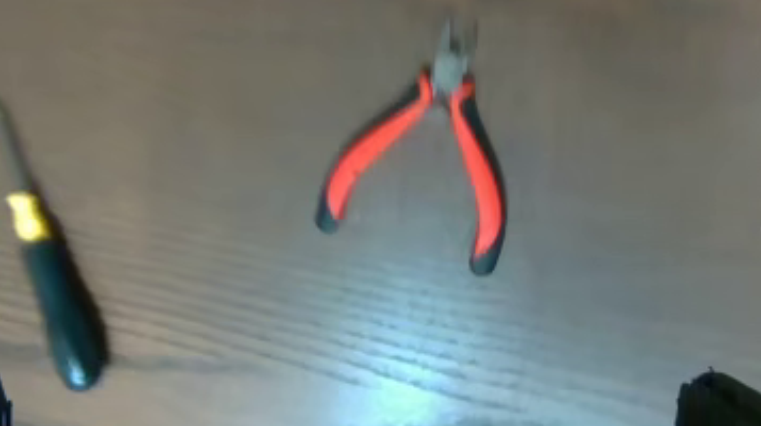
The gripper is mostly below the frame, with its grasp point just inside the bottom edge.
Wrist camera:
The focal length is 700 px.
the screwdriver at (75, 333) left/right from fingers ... Left by 5.1 inches.
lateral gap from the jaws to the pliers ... Right by 1.8 inches.
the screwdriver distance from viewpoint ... 13.0 inches.
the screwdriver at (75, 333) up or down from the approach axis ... Down.
